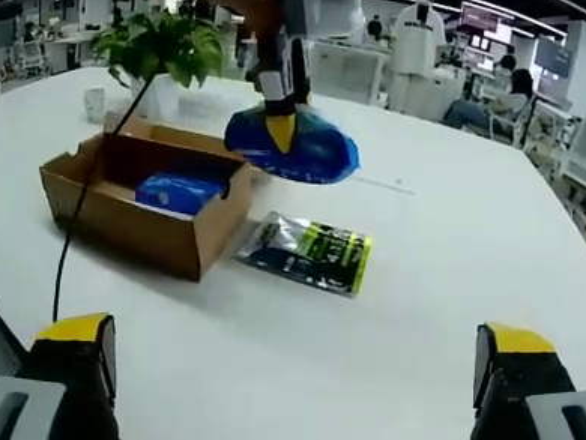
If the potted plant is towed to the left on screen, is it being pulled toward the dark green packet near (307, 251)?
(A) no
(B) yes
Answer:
(A)
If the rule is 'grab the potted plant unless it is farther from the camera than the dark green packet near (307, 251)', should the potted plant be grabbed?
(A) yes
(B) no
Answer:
(B)
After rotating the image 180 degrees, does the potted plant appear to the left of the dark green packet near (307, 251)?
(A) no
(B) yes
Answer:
(A)
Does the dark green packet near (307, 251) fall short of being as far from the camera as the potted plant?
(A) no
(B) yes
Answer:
(B)
